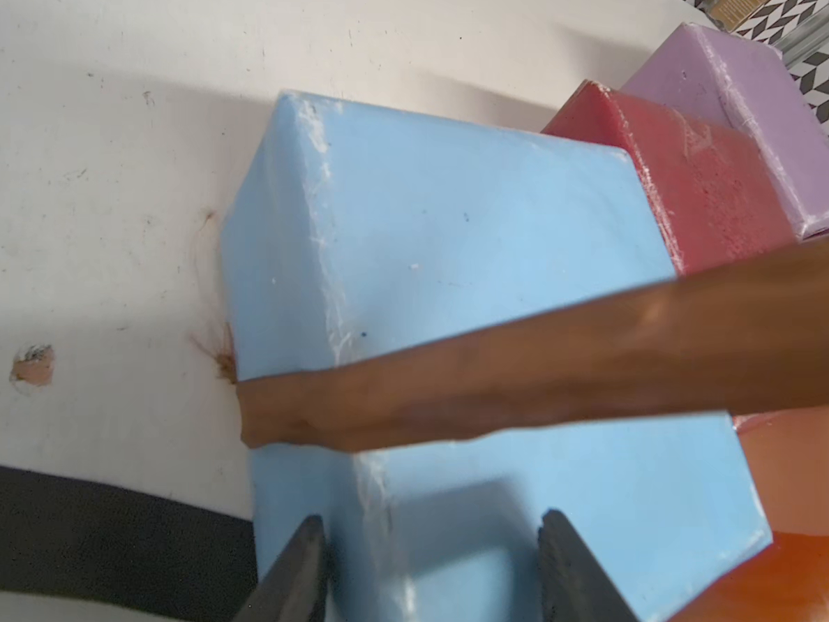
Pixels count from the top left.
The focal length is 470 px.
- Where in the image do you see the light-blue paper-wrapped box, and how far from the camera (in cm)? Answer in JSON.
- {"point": [458, 248], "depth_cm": 12.0}
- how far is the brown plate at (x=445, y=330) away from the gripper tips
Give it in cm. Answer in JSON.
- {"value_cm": null}
